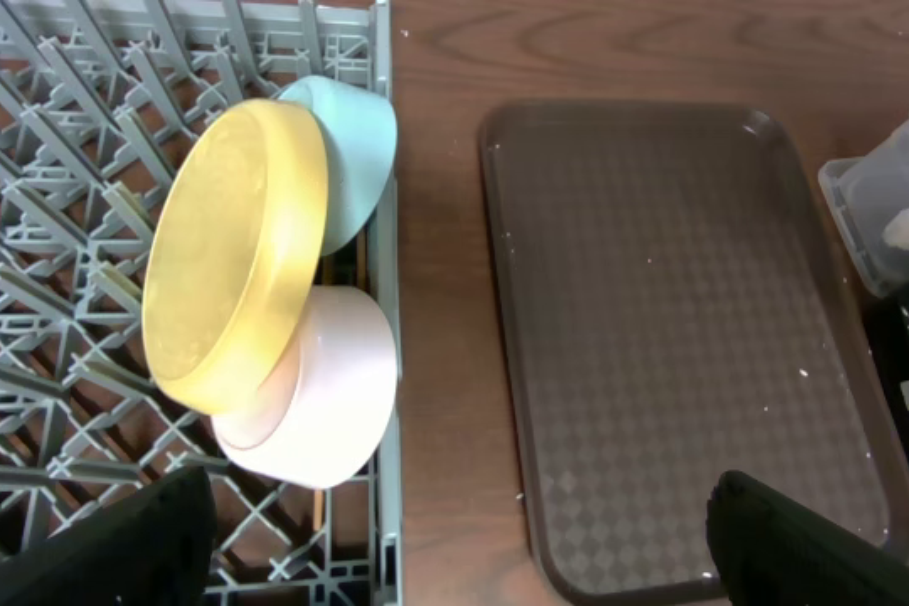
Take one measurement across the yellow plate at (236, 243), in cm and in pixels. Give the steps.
True span: about 16.2 cm
Opposite edges: (189, 406), (280, 101)
Apparent span = sqrt((280 - 189)^2 + (406 - 101)^2) = 318 px
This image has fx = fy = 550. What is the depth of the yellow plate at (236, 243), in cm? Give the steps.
Distance from the camera = focal length * true span / apparent span = 550 * 16.2 / 318 = 28.0 cm
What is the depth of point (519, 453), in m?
0.390
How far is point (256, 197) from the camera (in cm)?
25.7
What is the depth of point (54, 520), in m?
0.328
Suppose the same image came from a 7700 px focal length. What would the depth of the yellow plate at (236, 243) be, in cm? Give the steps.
Distance from the camera = focal length * true span / apparent span = 7700 * 16.2 / 318 = 392.3 cm
